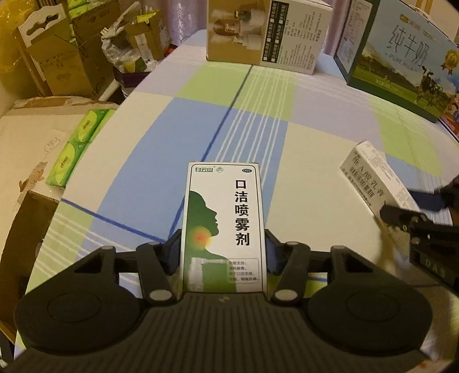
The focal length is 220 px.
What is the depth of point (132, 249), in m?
0.157
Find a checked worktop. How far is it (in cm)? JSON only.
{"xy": [315, 143], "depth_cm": 22.5}
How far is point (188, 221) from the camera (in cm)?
13.8
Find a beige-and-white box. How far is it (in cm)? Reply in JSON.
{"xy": [267, 31], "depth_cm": 25.3}
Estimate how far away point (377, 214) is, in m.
0.176
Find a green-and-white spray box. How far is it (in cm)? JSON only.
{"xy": [224, 218], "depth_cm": 13.9}
